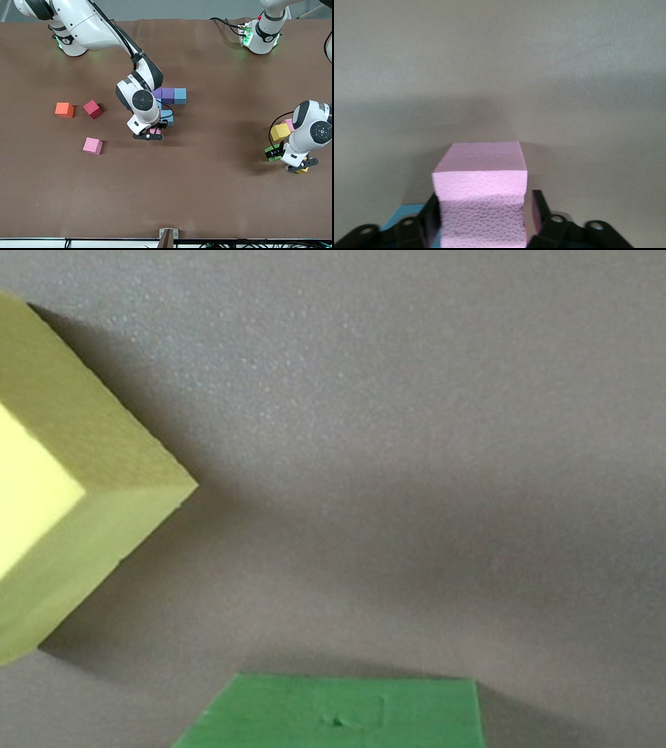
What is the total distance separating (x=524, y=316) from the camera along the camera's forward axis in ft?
0.549

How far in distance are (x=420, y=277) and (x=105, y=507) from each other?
0.286 ft

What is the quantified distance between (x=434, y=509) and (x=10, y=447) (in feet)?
0.301

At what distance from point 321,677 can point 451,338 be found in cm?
8.6

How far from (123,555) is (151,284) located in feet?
0.210

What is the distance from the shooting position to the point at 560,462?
168mm

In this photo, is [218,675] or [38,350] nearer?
[38,350]

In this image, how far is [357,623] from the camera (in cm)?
17.6

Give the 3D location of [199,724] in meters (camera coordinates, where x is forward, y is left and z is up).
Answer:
(0.145, 0.027, -0.046)

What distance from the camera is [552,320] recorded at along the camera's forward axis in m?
0.166

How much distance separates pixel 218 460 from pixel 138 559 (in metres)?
0.032

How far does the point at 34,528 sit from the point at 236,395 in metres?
0.067

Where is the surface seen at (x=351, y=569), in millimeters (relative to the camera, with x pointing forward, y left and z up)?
(175, -5, -17)

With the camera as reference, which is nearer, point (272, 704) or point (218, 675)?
point (272, 704)

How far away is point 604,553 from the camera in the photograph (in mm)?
168

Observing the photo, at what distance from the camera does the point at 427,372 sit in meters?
0.171

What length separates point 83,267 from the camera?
0.588ft

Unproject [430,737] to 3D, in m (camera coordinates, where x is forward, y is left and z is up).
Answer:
(0.136, -0.019, -0.046)

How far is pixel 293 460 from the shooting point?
17.6 centimetres

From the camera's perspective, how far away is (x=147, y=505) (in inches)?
6.20
